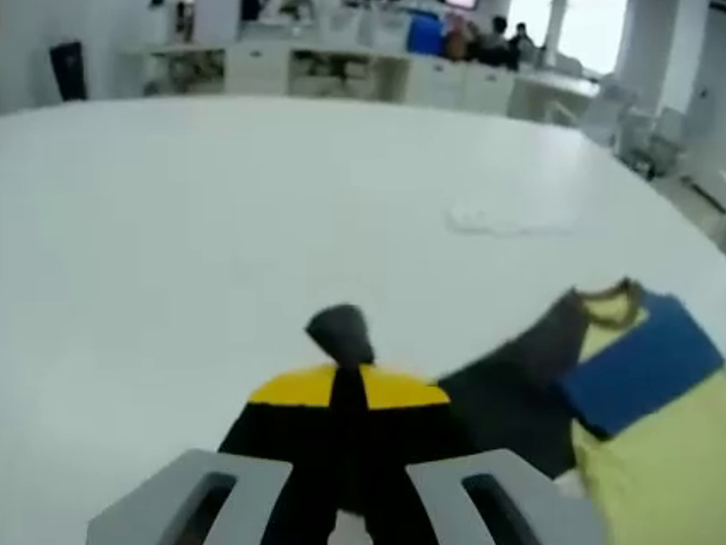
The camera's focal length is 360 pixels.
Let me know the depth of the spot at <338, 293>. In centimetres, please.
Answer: Roughly 38 cm.
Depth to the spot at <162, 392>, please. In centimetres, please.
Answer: Somewhere near 26 cm.
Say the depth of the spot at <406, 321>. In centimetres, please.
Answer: 36 cm or so.
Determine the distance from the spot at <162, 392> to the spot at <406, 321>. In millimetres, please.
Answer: Estimated: 238 mm.
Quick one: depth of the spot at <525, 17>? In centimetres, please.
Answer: Depth: 471 cm.
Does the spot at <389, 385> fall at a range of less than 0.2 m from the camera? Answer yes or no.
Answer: yes
